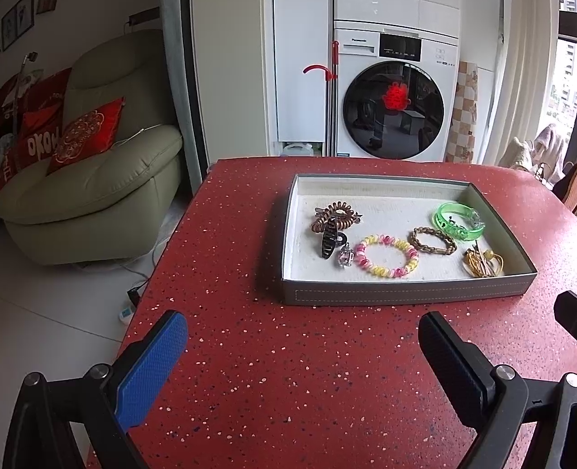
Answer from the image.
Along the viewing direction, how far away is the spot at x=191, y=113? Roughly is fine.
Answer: approximately 98 cm
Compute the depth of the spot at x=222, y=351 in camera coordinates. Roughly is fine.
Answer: approximately 23 cm
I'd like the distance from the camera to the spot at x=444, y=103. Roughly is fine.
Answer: approximately 108 cm
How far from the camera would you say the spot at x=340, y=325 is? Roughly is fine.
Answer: approximately 25 cm
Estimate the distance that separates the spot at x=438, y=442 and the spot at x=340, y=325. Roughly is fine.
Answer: approximately 14 cm
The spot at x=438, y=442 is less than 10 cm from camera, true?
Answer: no
